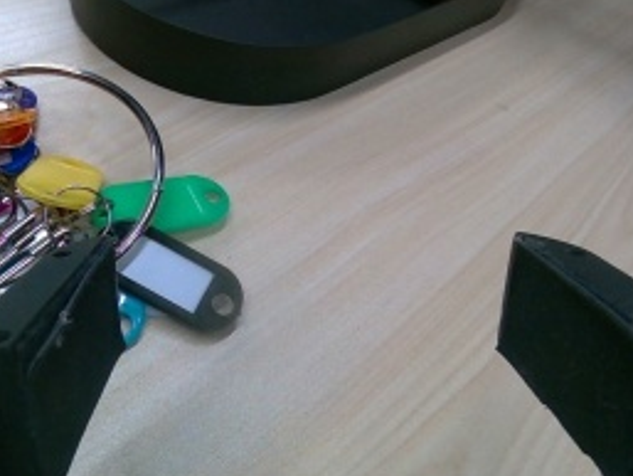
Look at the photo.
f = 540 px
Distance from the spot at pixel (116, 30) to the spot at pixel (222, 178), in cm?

7.6 cm

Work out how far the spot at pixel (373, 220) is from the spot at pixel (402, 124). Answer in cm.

6.3 cm

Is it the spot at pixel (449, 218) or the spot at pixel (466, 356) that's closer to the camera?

the spot at pixel (466, 356)

